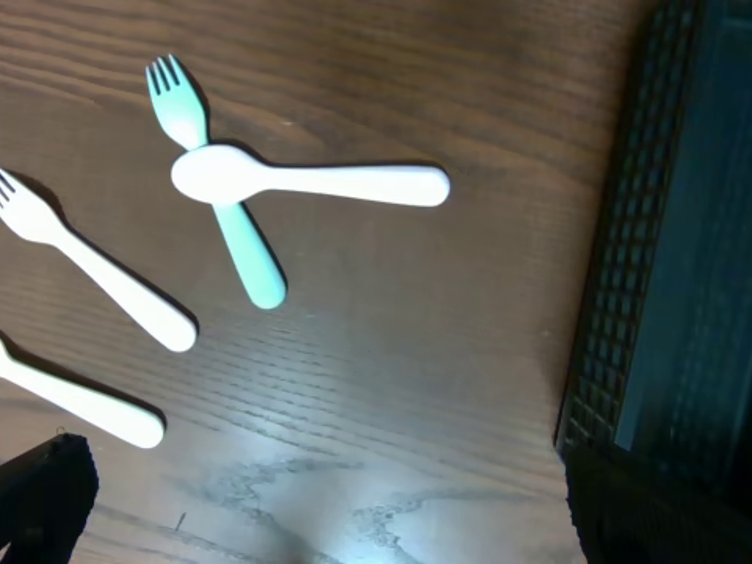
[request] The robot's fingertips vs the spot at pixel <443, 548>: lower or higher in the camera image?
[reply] higher
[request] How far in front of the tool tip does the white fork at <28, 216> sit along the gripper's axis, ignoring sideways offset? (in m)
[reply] 0.221
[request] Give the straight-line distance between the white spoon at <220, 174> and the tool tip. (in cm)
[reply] 22.8
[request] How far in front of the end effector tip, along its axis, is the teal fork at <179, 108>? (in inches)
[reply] 9.2
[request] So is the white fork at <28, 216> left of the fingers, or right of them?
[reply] left
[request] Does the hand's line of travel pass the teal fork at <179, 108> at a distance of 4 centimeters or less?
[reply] no
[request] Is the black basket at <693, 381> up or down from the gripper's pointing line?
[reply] down
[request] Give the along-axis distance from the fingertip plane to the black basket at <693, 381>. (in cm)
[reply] 16.3
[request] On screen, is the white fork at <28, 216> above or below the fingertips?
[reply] above
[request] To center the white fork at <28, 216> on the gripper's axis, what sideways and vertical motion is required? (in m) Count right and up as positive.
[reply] -0.178, -0.026
